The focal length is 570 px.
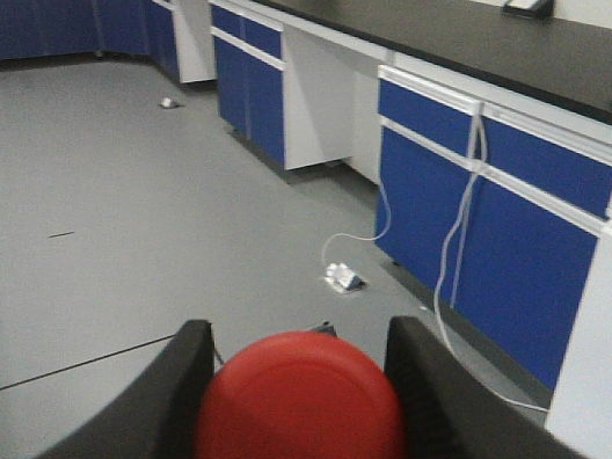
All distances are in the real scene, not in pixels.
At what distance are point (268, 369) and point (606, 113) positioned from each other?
3.605 feet

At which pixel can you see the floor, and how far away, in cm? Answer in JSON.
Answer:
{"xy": [84, 192], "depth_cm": 238.8}

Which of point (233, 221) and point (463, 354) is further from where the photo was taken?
point (233, 221)

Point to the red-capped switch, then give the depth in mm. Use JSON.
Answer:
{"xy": [299, 424], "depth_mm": 99}

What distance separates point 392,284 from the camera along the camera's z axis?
6.053 ft

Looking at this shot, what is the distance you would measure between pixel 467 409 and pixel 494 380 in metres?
1.536

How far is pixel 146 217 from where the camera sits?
7.243ft

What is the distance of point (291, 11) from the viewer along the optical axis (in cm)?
200.0

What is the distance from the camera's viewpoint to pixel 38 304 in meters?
1.739

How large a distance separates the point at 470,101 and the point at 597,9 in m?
0.543

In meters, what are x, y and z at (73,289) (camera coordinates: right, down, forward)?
(-0.730, 0.187, 1.807)

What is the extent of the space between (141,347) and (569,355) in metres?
1.062

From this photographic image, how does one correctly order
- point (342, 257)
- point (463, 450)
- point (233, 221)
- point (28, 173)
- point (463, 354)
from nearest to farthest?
point (463, 450) < point (463, 354) < point (342, 257) < point (233, 221) < point (28, 173)

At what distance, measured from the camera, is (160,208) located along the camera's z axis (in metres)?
2.275

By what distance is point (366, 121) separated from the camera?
7.846 feet

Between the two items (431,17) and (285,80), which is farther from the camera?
(285,80)

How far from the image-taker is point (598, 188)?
111.9 cm

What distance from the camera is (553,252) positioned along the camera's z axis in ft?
4.126

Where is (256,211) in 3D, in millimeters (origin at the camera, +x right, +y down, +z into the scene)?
(-195, -71, 2259)
